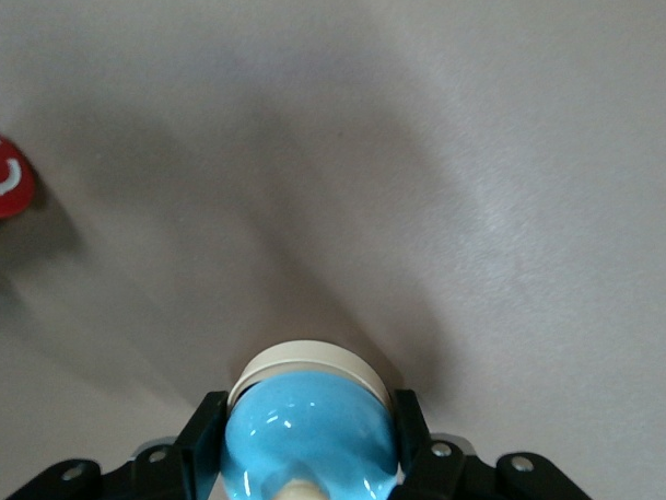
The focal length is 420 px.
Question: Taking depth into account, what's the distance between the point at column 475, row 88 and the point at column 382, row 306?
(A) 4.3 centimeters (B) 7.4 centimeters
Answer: B

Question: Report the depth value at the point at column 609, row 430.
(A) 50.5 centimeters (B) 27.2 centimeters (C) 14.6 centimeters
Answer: C

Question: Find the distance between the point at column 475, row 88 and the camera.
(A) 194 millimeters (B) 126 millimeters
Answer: B

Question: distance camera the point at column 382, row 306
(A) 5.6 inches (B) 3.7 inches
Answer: A

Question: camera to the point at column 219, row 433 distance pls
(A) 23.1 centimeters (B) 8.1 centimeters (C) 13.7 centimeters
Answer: C

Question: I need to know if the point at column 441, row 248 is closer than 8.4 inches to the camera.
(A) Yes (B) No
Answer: A

